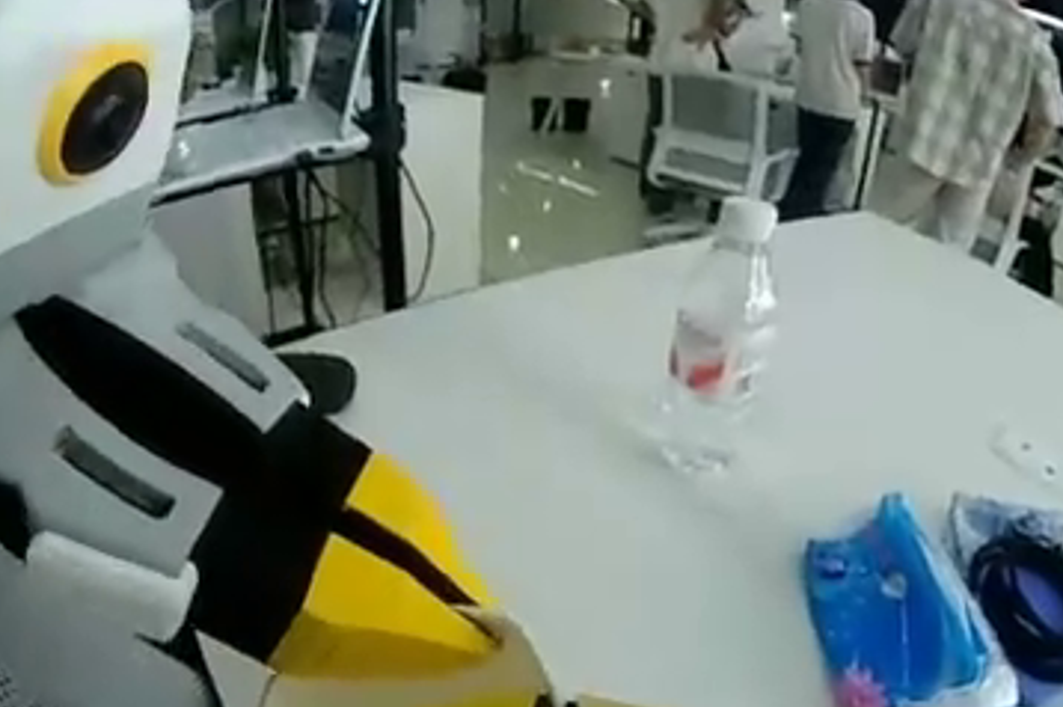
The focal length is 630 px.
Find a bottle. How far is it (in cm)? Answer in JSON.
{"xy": [728, 310], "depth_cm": 33.5}
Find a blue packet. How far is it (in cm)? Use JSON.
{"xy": [913, 657], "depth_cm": 25.7}
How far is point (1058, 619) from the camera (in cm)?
27.9
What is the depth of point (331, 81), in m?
0.610
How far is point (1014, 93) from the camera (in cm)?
138.6
